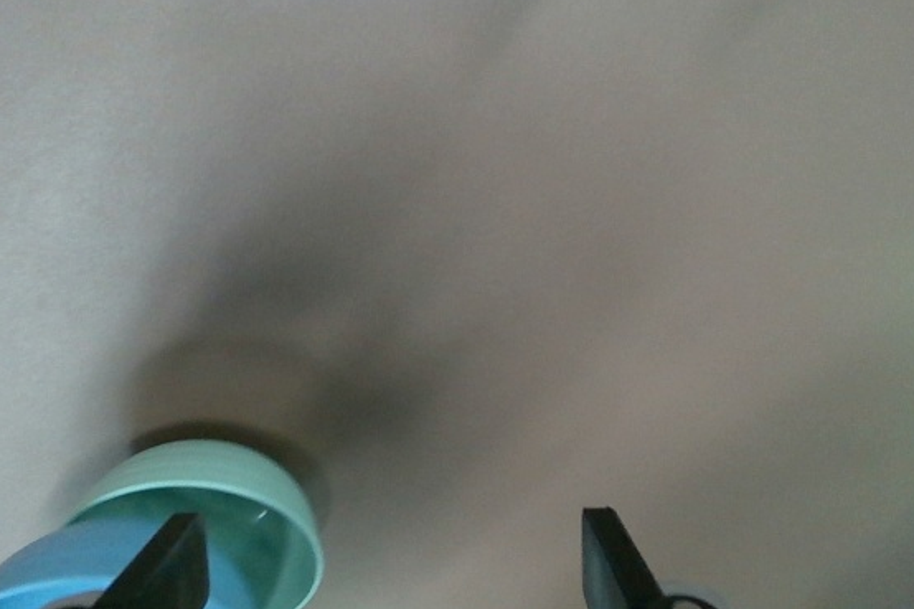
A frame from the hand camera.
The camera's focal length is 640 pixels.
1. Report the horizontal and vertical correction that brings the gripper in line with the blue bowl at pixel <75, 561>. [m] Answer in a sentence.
Move the gripper 0.125 meters left and 0.053 meters down.
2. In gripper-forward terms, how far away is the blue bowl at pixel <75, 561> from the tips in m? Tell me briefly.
Something like 0.069 meters.
